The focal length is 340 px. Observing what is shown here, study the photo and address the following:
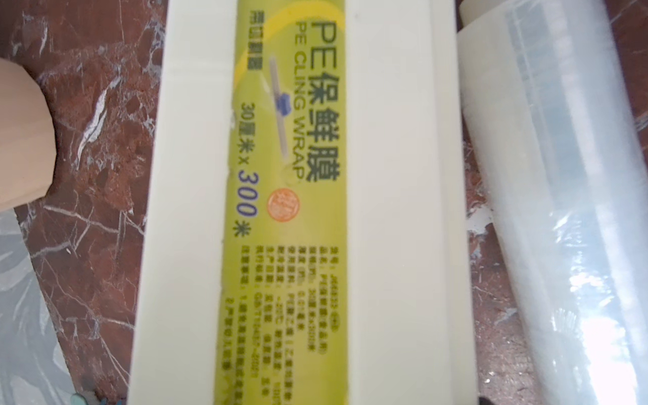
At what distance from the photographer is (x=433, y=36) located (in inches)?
3.29

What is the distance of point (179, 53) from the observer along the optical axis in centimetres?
8.5

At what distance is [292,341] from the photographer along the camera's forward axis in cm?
7.0

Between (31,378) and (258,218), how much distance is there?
1.984ft

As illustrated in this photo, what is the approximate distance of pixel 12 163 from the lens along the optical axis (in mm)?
333

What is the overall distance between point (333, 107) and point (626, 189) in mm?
138

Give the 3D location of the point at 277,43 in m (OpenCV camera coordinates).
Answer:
(-0.012, -0.036, 0.084)

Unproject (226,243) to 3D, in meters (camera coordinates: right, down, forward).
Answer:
(-0.022, 0.009, 0.074)

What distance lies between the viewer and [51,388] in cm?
47.5

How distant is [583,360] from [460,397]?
0.126m

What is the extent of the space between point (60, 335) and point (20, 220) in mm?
154

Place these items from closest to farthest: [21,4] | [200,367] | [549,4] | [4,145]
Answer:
[200,367] → [549,4] → [4,145] → [21,4]

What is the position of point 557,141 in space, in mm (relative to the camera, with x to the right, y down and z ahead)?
(97, -23, 148)

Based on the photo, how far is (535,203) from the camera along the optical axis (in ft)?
0.513

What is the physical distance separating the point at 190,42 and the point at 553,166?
0.148 m

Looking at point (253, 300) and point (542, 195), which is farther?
point (542, 195)

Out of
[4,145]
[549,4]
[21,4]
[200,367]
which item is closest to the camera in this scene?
[200,367]

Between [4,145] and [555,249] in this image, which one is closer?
[555,249]

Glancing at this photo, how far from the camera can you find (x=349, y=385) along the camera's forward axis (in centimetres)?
6.9

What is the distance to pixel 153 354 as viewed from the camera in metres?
0.071

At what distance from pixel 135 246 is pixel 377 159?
346 mm

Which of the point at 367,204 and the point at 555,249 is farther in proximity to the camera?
the point at 555,249

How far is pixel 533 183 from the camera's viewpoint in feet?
0.509
